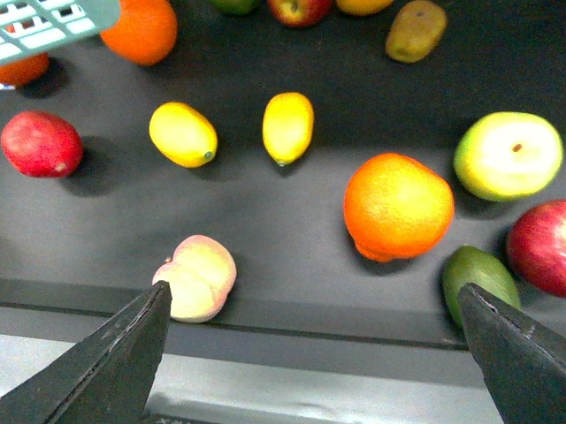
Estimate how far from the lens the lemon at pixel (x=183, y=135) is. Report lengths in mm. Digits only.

369

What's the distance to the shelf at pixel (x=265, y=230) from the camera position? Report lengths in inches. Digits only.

15.0

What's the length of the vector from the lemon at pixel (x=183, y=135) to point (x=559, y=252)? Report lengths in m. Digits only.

0.357

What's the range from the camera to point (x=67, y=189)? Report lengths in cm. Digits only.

43.6

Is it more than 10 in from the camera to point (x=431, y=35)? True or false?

true

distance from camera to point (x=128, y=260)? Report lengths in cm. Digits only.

39.9

